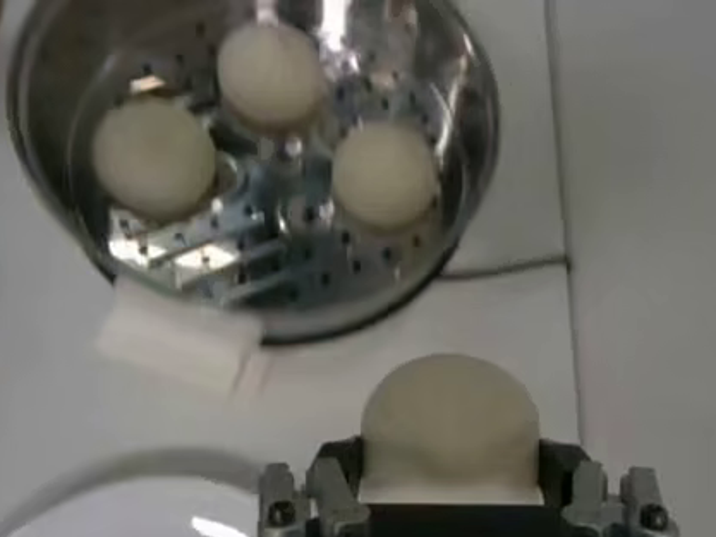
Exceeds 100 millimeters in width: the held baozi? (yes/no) No
